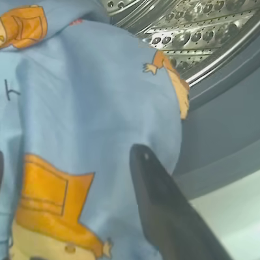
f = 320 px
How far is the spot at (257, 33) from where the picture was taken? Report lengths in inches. 8.6in
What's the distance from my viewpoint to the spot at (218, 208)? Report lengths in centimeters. 22.6cm
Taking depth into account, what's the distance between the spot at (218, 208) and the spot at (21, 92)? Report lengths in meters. 0.157m
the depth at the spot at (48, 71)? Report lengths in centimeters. 13.3cm
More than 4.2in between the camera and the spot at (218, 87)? yep
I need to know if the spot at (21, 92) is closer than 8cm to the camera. nope
